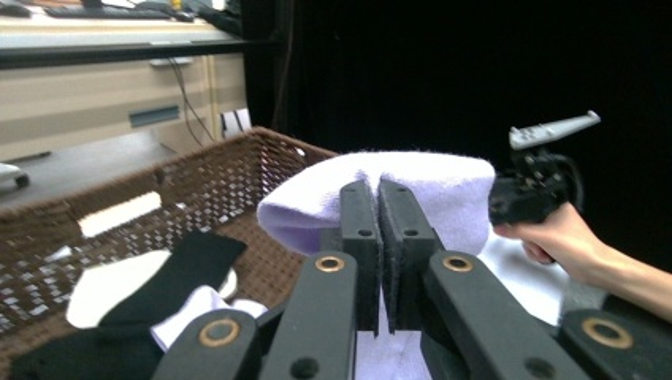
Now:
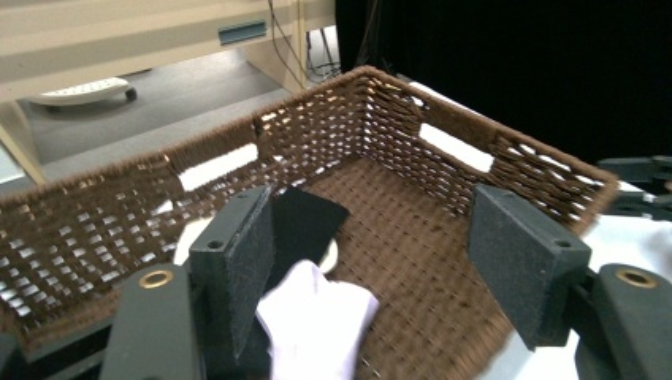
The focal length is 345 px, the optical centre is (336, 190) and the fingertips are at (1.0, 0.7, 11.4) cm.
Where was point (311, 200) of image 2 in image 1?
[211, 239]
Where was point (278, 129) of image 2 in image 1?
[179, 179]
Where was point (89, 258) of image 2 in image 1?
out of view
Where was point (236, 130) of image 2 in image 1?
[139, 179]
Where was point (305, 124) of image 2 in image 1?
[205, 175]
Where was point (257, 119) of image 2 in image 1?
[159, 170]
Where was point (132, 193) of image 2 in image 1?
[26, 239]
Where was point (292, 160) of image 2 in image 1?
[194, 208]
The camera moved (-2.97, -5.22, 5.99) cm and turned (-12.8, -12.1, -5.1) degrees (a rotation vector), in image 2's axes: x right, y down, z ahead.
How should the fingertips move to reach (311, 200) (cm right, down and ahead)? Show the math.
In image 1: (211, 239)
Lens distortion: small
With the camera's turn undone = (211, 239) rotated by (12.8, 12.1, 5.1) degrees = (289, 153)
Parallax in y = 153 - 200 = -47 px
Pixels from centre = 153 - 190 = -37 px
Depth = (focal length · move down - pixels from centre · move ahead) / parallax = (345 · (-5.22) - (-37) · 5.99) / (-47) = (-1800.9 - (-221.63)) / (-47) = -1579.27 / (-47) = 33.6 cm
Right of the camera = (x - centre x) · depth / focal length = (311 - 336) · 33.6 / 345 = -2.4 cm
Down from the camera = (y - centre y) · depth / focal length = (200 - 190) · 33.6 / 345 = 1.0 cm
From the fingertips = (right, down, depth) - fingertips = (-2.4, 1.0, 33.6) - (1.0, 0.7, 11.4) = (-3.4, 0.3, 22.2) cm
Would the fingertips close on that exact spot? no
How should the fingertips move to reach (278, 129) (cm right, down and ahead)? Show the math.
In image 1: (179, 179)
Lens distortion: small
With the camera's turn undone = (179, 179) rotated by (12.8, 12.1, 5.1) degrees = (261, 93)
Parallax in y = 93 - 129 = -36 px
Pixels from centre = 93 - 190 = -97 px
Depth = (focal length · move down - pixels from centre · move ahead) / parallax = (345 · (-5.22) - (-97) · 5.99) / (-36) = (-1800.9 - (-581.03)) / (-36) = -1219.87 / (-36) = 33.9 cm
Right of the camera = (x - centre x) · depth / focal length = (278 - 336) · 33.9 / 345 = -5.7 cm
Down from the camera = (y - centre y) · depth / focal length = (129 - 190) · 33.9 / 345 = -6.0 cm
From the fingertips = (right, down, depth) - fingertips = (-5.7, -6.0, 33.9) - (1.0, 0.7, 11.4) = (-6.7, -6.7, 22.5) cm
Would the fingertips close on that exact spot? no
